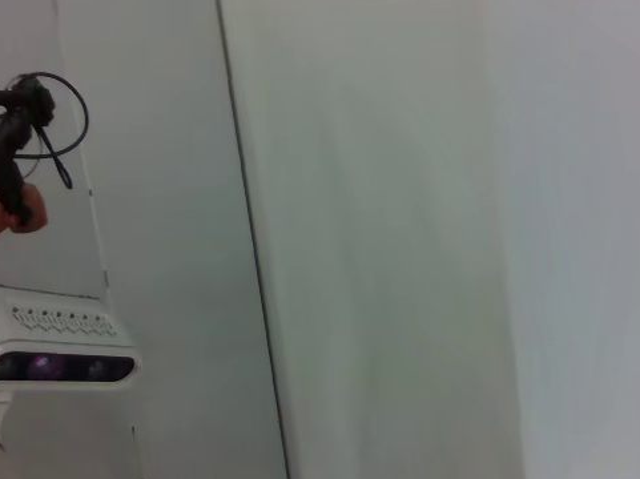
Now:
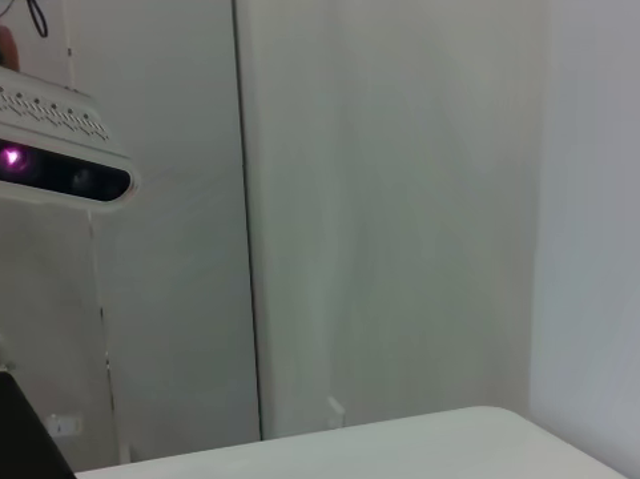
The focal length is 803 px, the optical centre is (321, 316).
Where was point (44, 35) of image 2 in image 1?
[69, 186]
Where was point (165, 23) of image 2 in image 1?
[178, 162]
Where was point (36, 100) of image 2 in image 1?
[58, 313]
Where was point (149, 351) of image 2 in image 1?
[182, 469]
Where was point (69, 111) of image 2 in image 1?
[84, 317]
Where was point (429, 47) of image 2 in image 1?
[414, 175]
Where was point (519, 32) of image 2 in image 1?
[490, 163]
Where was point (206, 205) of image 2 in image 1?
[227, 323]
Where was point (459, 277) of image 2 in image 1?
[465, 383]
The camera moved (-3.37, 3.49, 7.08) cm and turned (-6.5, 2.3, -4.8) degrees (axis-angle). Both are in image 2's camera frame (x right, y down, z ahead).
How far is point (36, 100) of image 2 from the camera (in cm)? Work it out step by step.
Match in image 1: (58, 313)
Lens distortion: small
Without the rotation = (58, 313) rotated by (6.5, -2.3, 4.8) degrees = (24, 197)
Parallax in y = 197 - 100 = 97 px
Pixels from centre = 197 - 316 = -119 px
Depth = (focal length · move down - pixels from centre · move ahead) / parallax = (803 · 3.49 - (-119) · 7.08) / 97 = (2802.47 - (-842.52)) / 97 = 3644.99 / 97 = 37.6 cm
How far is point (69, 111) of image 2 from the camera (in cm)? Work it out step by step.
Match in image 1: (84, 317)
Lens distortion: small
Without the rotation = (84, 317) rotated by (6.5, -2.3, 4.8) degrees = (51, 203)
Parallax in y = 203 - 111 = 92 px
Pixels from centre = 203 - 316 = -113 px
Depth = (focal length · move down - pixels from centre · move ahead) / parallax = (803 · 3.49 - (-113) · 7.08) / 92 = (2802.47 - (-800.04)) / 92 = 3602.51 / 92 = 39.2 cm
